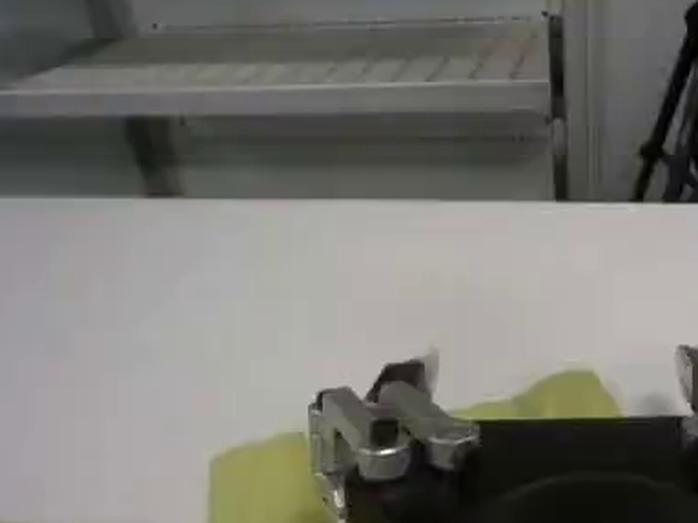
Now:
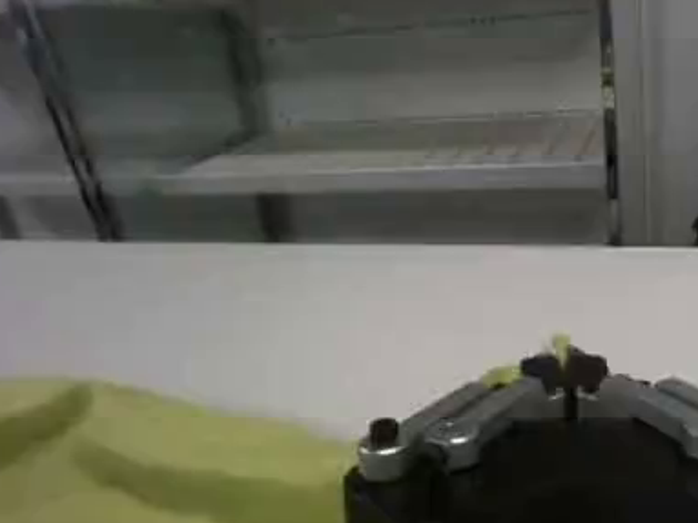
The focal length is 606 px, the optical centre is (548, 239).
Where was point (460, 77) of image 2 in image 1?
out of view
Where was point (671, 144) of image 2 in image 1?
[616, 60]
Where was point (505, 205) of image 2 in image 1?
[429, 128]
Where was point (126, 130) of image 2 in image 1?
out of view
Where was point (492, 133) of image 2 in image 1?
[411, 43]
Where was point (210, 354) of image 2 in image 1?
out of view
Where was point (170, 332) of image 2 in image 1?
out of view
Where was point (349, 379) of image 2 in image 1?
[177, 443]
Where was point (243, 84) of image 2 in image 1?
out of view
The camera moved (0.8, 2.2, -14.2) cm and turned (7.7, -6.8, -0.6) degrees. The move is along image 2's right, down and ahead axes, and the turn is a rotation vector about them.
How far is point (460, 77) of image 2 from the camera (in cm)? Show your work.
In image 1: out of view, so can't triangulate
Depth by eye ≈ 134.0 cm
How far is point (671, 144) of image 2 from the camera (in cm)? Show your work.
In image 1: (616, 60)
Lens distortion: small
With the camera's turn undone = (616, 60) rotated by (-7.7, 6.8, 0.6) degrees = (689, 144)
Disparity in x = 689 − 671 = 18 px
Pixels from centre = 689 − 548 = 141 px
Depth = (focal length × move right − pixels from centre × move ahead) / disparity = (606 × 0.8 − 141 × (-14.2)) / 18 = (484.8 − (-2002.2)) / 18 = 2487 / 18 = 138.2 cm
